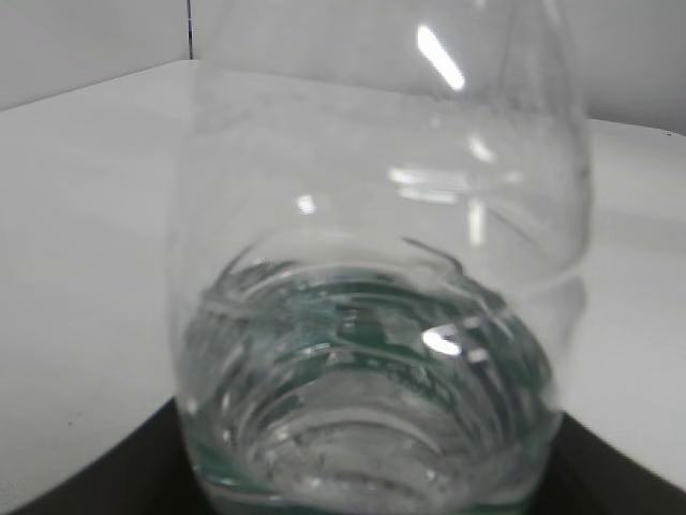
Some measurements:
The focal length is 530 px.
Is the spot at pixel 597,273 farther from the camera than the spot at pixel 244,413, or is it the other way around?
Answer: the spot at pixel 597,273
Looking at this photo, is the spot at pixel 76,378 farther from the camera than the spot at pixel 0,221? Reply YES or NO.
Answer: NO
Which lies at the greater depth: the spot at pixel 148,79 or the spot at pixel 467,414?
Answer: the spot at pixel 148,79
what's the real distance the spot at pixel 148,79 to the spot at pixel 467,414
(Unit: centimetres)
Answer: around 53.6cm
I need to know: is the spot at pixel 674,116 over 94cm from the camera? Reply YES or NO.
Answer: NO
How far from the spot at pixel 0,221 is the spot at pixel 244,413 (centimetres)?
Answer: around 25.3cm
